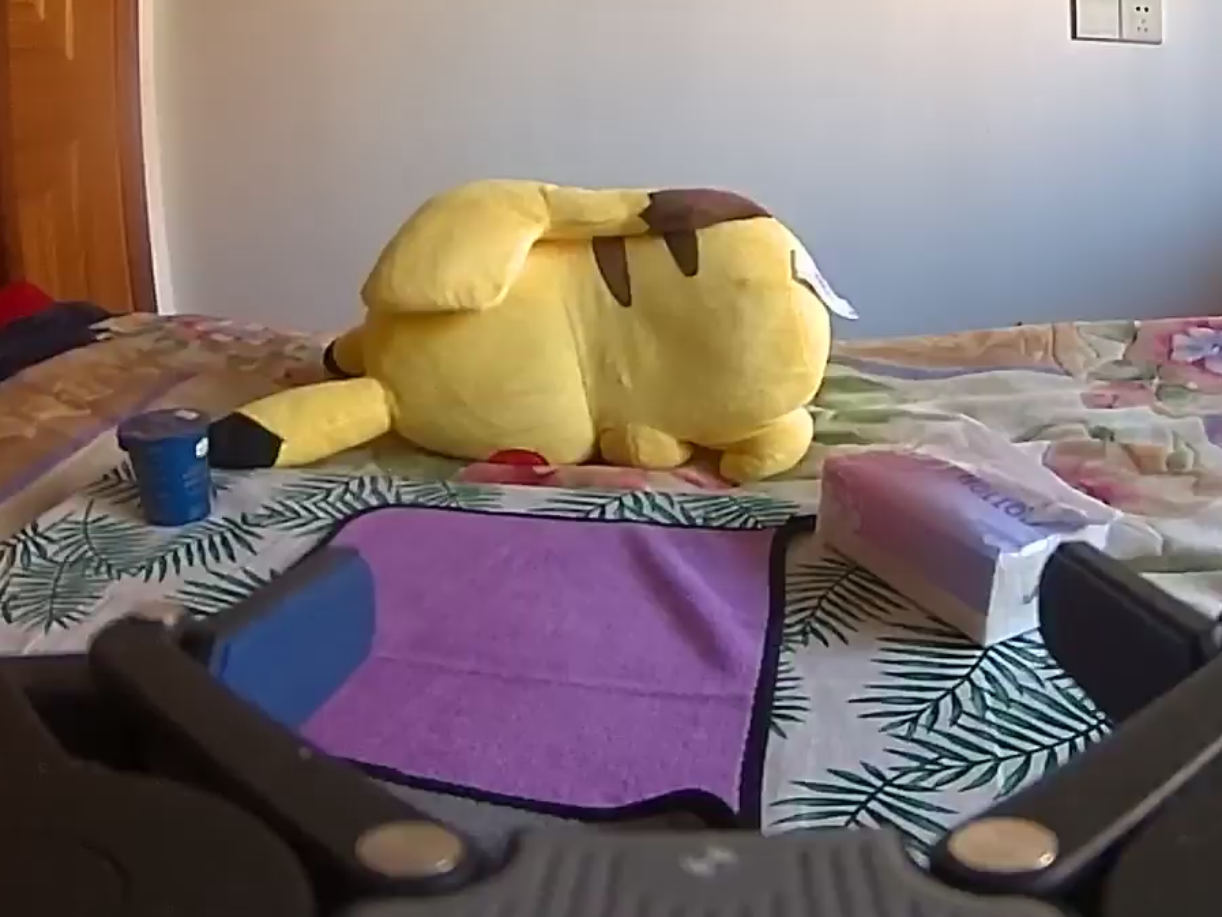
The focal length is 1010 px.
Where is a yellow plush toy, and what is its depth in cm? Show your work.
Pixel: (642, 329)
Edge pixels: (528, 449), (536, 182)
Size in the image = √((536 − 528)² + (449 − 182)²) = 267 px
Real size ≈ 21.1 cm
Distance = focal length × real size ÷ size in the image = 1010 × 21.1 ÷ 267 = 79.8 cm
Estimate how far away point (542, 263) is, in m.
0.78
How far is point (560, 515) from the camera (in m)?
0.64
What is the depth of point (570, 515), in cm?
63.6
